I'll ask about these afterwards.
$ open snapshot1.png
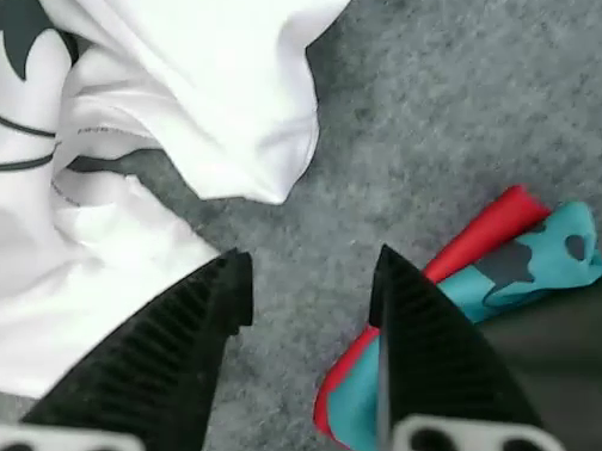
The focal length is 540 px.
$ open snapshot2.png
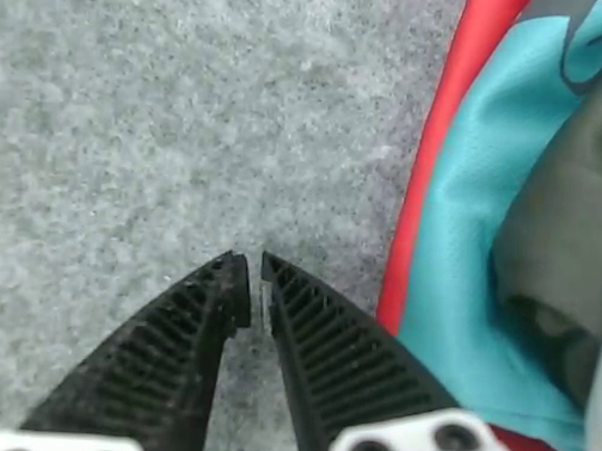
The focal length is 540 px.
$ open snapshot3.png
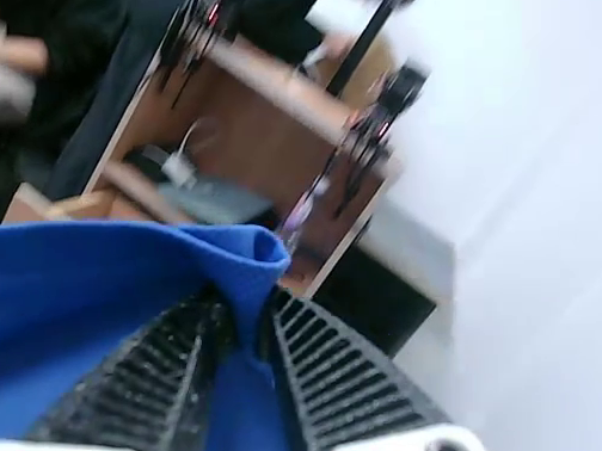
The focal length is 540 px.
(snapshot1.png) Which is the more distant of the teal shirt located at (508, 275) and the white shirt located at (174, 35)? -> Of the teal shirt located at (508, 275) and the white shirt located at (174, 35), the one sitting further away is the teal shirt.
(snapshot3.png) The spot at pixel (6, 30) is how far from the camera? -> The distance between the lens and the spot at pixel (6, 30) is 1.333 meters.
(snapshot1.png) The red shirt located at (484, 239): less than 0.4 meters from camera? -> Yes.
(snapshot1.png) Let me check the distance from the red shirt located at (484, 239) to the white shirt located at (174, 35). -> The distance of the red shirt located at (484, 239) from the white shirt located at (174, 35) is about 0.151 meters.
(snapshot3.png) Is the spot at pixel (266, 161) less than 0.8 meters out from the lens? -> No.
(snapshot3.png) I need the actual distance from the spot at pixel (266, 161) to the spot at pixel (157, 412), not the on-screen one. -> The direct distance between the spot at pixel (266, 161) and the spot at pixel (157, 412) works out to 1.231 meters.
